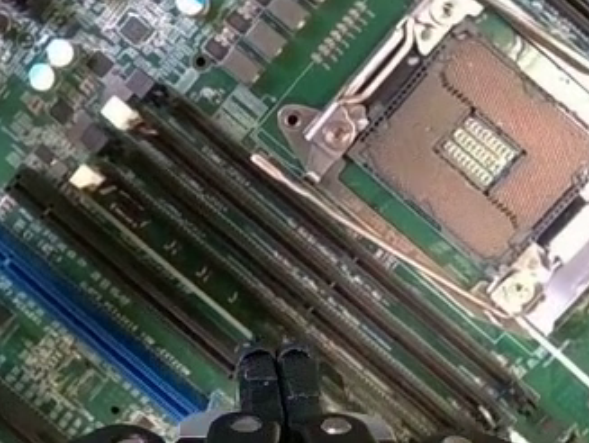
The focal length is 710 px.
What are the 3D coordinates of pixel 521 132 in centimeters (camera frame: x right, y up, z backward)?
(6.5, 2.6, -21.0)

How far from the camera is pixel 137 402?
22.5 centimetres

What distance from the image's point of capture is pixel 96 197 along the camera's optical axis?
7.53 inches

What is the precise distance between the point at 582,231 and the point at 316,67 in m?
0.089

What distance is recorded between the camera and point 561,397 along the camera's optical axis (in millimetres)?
226

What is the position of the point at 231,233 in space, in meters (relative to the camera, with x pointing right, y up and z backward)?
(-0.019, -0.003, -0.212)

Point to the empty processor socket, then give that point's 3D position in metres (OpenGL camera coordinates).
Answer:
[485,153], at (0.055, 0.020, -0.212)

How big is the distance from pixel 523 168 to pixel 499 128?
14 mm

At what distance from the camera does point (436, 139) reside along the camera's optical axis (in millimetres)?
209

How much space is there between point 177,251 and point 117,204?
0.074 ft

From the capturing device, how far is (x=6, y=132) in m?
0.210

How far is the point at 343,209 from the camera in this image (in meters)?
0.215

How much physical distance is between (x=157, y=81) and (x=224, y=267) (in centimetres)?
5.8

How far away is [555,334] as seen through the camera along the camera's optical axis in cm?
22.2

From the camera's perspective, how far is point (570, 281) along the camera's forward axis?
207 millimetres
